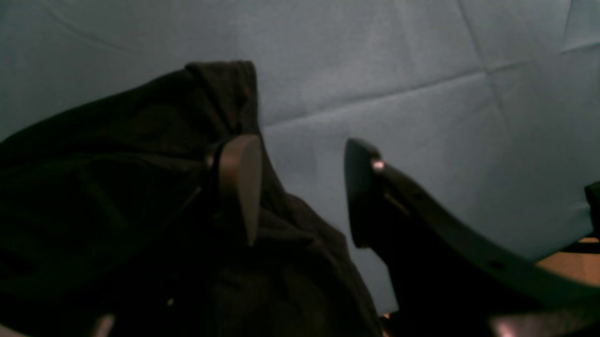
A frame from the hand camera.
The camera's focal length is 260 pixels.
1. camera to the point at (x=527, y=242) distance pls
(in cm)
22.4 cm from the camera.
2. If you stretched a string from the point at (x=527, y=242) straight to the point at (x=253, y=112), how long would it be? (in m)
Looks like 0.262 m.
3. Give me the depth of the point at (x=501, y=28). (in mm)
Depth: 259 mm.
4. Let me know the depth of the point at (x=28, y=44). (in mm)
213 mm.
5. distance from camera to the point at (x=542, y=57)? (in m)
Approximately 0.258 m.
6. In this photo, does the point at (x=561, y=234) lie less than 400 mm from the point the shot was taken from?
yes
